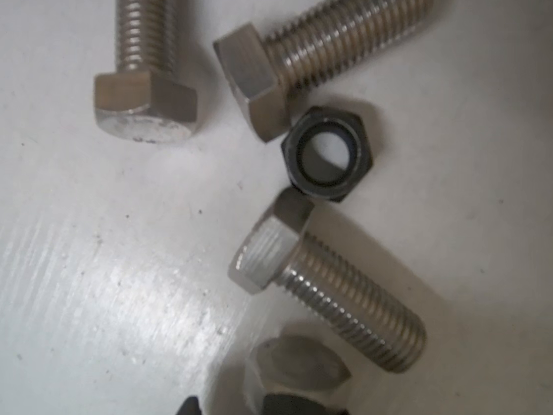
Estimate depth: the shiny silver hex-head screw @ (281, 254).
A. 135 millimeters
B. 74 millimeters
B. 74 millimeters
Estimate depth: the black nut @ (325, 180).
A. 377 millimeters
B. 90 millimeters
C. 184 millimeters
B. 90 millimeters
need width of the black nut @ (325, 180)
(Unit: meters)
0.020 meters
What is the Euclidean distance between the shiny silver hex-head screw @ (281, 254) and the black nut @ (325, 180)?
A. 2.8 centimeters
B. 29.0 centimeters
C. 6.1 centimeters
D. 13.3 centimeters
A. 2.8 centimeters
